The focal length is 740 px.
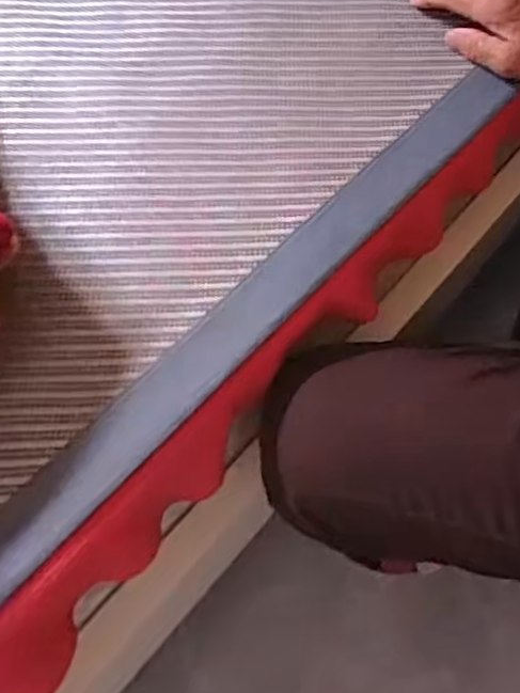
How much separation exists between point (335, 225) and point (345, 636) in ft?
1.690

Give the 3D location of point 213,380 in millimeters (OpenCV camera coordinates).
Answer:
(-25, 16, 464)

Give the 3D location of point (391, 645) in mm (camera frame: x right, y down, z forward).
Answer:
(141, 293, 825)

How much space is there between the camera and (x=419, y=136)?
1.618 feet

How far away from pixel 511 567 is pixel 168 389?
0.782ft

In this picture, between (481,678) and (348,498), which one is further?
(481,678)

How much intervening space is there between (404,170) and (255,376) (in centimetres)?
16.7

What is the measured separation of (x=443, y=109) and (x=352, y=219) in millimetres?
115

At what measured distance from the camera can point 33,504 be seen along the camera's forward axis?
0.456 metres

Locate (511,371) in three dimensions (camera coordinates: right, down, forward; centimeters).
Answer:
(16.9, 1.5, 49.0)

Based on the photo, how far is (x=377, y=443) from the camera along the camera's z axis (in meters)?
0.457

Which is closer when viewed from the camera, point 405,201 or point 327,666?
point 405,201

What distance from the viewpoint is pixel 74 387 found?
1.562 ft

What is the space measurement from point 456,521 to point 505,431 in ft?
0.197

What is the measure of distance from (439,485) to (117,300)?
22.8cm

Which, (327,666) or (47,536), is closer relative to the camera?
(47,536)

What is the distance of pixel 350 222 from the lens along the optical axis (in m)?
0.477

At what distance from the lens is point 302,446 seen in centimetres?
46.3

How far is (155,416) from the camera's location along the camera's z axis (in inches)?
18.03

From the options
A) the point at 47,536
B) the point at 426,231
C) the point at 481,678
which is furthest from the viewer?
the point at 481,678

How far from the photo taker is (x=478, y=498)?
45.5 cm

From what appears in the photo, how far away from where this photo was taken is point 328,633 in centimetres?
84.2

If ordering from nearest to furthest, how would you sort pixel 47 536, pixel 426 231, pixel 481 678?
1. pixel 47 536
2. pixel 426 231
3. pixel 481 678
